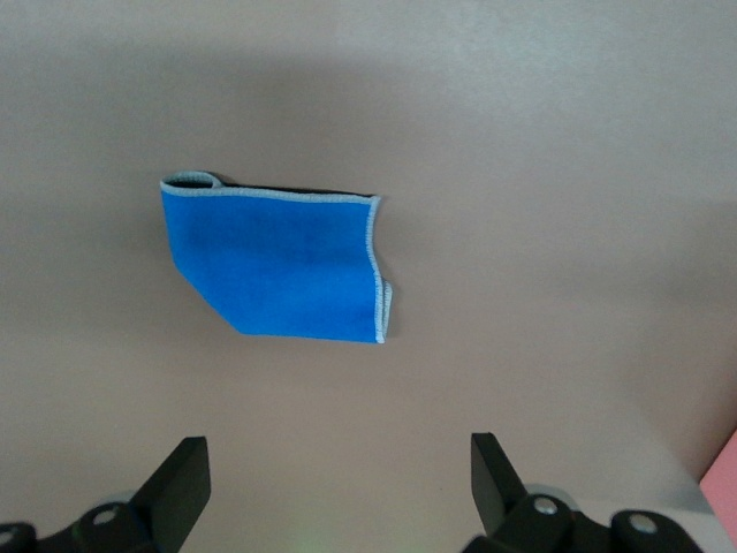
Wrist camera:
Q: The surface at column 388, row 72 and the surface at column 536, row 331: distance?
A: 9.7 in or so.
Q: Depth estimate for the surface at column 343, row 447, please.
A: 18.2 in, roughly.
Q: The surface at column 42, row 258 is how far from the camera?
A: Maybe 15.2 in.
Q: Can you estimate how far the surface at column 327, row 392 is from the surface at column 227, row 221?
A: ~7.5 in
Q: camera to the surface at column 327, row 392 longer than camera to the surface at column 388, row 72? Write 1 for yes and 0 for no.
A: 1
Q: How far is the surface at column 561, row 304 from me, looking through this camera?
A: About 14.9 in from the camera.
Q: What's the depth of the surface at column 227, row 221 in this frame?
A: The depth is 13.7 in.
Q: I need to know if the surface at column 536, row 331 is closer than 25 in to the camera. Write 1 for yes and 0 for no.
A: 1
